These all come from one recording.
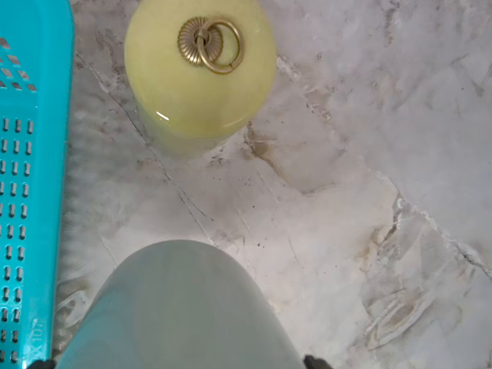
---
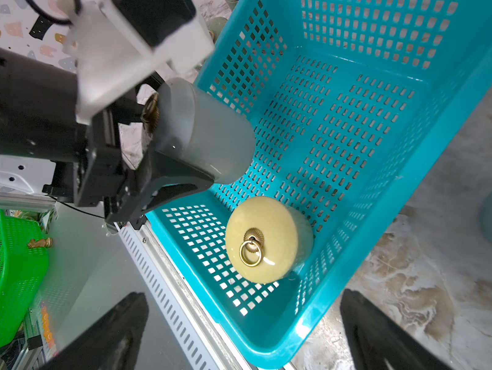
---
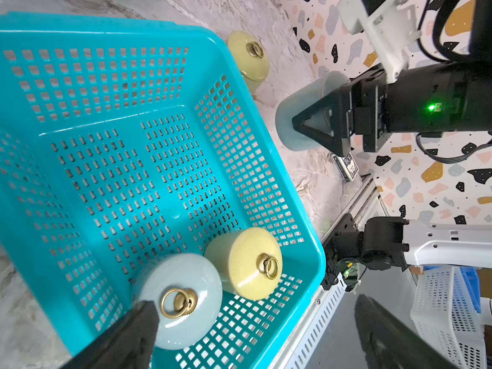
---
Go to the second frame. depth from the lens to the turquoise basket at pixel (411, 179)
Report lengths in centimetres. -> 14.2 centimetres.
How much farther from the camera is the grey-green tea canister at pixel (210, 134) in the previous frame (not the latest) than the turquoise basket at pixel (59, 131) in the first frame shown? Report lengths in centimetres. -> 5.5 centimetres.
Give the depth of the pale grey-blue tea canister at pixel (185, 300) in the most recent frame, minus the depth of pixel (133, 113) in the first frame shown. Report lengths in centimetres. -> -3.6 centimetres.
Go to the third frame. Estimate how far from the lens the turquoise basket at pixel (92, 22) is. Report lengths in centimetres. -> 19.2 centimetres.
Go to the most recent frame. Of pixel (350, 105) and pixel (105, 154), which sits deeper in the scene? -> Pixel (105, 154).
